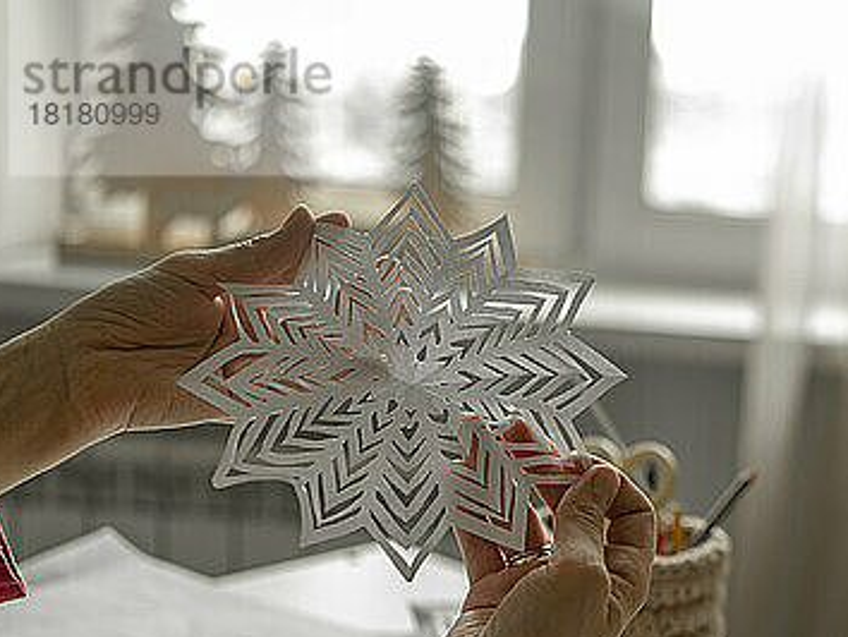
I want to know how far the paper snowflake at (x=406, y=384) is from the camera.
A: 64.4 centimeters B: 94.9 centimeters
B

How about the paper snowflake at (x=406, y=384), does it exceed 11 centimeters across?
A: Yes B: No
A

